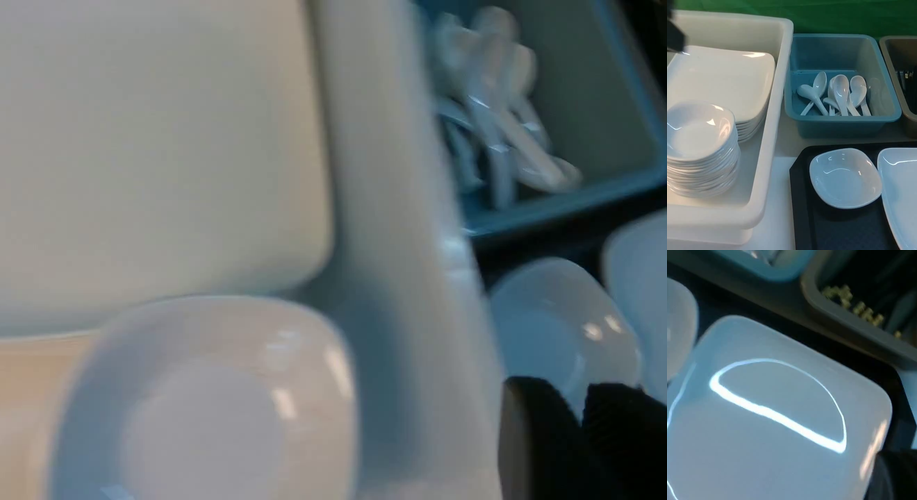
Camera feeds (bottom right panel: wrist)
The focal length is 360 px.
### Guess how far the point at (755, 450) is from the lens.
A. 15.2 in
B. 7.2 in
A

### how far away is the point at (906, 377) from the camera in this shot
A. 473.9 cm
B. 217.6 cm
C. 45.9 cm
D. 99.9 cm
C

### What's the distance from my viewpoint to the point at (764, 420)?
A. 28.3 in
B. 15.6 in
B

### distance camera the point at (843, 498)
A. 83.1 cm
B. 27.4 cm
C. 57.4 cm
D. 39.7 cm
D

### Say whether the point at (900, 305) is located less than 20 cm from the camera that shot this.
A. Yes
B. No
B

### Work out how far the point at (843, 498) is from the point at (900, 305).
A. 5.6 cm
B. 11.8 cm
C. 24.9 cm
C

